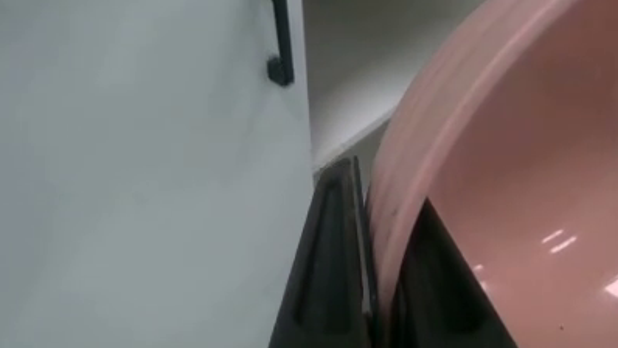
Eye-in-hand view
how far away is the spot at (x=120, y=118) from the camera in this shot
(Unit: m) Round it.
0.34
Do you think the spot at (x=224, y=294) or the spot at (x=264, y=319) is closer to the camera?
spot at (x=224, y=294)
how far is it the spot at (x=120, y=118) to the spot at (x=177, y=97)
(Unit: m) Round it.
0.04
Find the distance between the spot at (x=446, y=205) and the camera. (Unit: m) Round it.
0.14
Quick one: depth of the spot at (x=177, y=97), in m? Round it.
0.37
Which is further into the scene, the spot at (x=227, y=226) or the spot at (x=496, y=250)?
spot at (x=227, y=226)
